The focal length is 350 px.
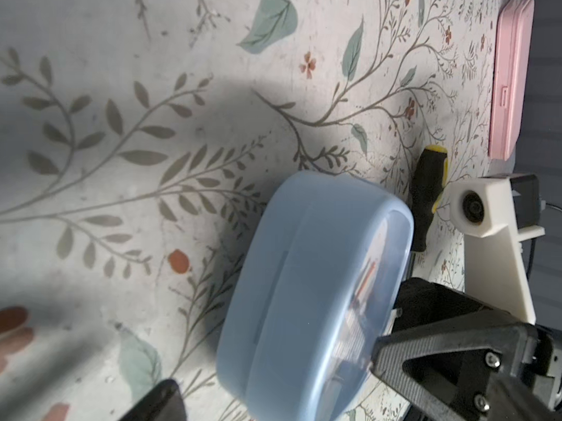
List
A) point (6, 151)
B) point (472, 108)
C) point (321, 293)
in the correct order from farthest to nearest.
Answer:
point (472, 108) > point (321, 293) > point (6, 151)

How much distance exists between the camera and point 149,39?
10.0 centimetres

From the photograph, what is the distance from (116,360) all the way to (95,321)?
0.58 inches

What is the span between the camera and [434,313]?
0.223 meters

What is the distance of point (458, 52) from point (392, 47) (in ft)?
0.473

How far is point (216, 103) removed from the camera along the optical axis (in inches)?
4.73

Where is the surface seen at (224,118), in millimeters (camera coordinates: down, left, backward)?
(-30, 18, -124)

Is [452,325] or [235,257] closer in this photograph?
[235,257]

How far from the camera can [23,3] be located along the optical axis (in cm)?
8.1

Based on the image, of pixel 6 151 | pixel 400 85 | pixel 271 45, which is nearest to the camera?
pixel 6 151

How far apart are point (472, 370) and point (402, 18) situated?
193 millimetres

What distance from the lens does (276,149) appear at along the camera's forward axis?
14.7cm

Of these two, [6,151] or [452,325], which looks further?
[452,325]

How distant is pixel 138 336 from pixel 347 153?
12.5cm

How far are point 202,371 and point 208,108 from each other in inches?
3.55

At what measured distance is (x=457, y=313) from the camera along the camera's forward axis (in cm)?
20.8

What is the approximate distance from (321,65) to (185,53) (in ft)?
0.226

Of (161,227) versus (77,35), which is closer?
(77,35)

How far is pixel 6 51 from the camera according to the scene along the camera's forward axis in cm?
8.1

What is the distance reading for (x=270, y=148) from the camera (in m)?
0.143

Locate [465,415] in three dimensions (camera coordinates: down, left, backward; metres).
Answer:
(0.094, -0.091, -0.164)

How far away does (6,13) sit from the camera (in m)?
0.079

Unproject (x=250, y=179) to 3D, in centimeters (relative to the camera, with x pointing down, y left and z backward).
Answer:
(-1.1, 1.1, -13.9)
